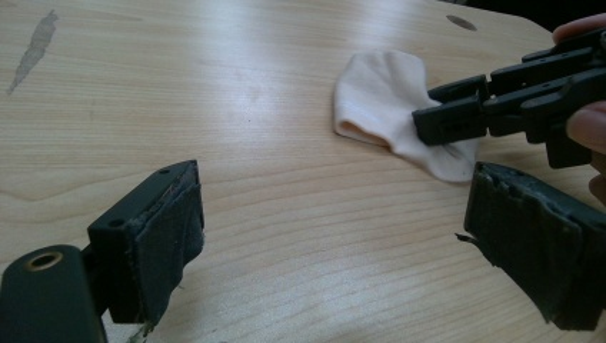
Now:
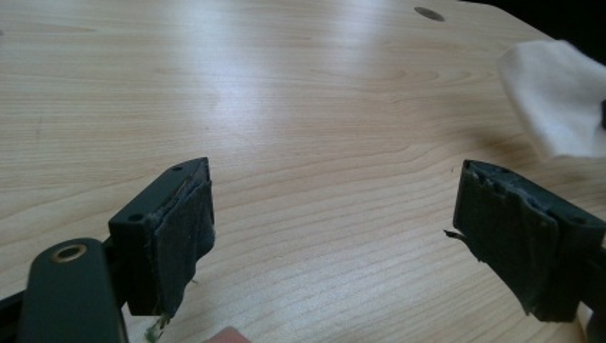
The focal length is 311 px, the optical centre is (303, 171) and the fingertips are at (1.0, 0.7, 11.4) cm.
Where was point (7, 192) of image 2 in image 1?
[66, 168]
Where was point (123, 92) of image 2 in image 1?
[169, 80]
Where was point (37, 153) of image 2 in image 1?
[92, 133]
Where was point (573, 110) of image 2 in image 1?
out of view
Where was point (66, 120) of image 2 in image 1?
[117, 104]
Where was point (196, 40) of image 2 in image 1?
[236, 35]
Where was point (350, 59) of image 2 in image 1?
[384, 62]
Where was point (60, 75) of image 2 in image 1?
[111, 60]
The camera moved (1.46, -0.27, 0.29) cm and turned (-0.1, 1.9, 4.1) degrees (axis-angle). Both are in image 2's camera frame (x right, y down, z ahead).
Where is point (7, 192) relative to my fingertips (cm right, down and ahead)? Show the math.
Match in image 1: (66, 168)
Lens distortion: small
Without the rotation = (66, 168) rotated by (0.1, -1.9, -4.1) degrees = (50, 185)
Shift in x = 50 - 7 = 43 px
Pixels from centre = 50 - 303 = -253 px
Depth = (focal length × move right - pixels from centre × move ahead) / shift = (311 × 1.46 - (-253) × 0.29) / 43 = (454.06 - (-73.37)) / 43 = 527.43 / 43 = 12.3 cm
Right of the camera = (x - centre x) × depth / focal length = (7 - 303) × 12.3 / 311 = -11.7 cm
Down from the camera = (y - centre y) × depth / focal length = (192 - 171) × 12.3 / 311 = 0.8 cm
From the fingertips = (right, down, depth) - fingertips = (-11.7, 0.8, 12.3) - (1.0, 0.7, 11.4) = (-12.7, 0.1, 0.9) cm
Between the fingers? no
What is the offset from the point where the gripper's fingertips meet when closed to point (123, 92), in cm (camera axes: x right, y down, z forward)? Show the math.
Match in image 1: (169, 80)
Lens distortion: small
Without the rotation = (169, 80) rotated by (0.1, -1.9, -4.1) degrees = (150, 88)
Shift in x = 150 - 123 = 27 px
Pixels from centre = 150 - 303 = -153 px
Depth = (focal length × move right - pixels from centre × move ahead) / shift = (311 × 1.46 - (-153) × 0.29) / 27 = (454.06 - (-44.37)) / 27 = 498.43 / 27 = 18.5 cm
Right of the camera = (x - centre x) × depth / focal length = (123 - 303) × 18.5 / 311 = -10.7 cm
Down from the camera = (y - centre y) × depth / focal length = (92 - 171) × 18.5 / 311 = -4.7 cm
From the fingertips = (right, down, depth) - fingertips = (-10.7, -4.7, 18.5) - (1.0, 0.7, 11.4) = (-11.7, -5.4, 7.1) cm
Between the fingers? no
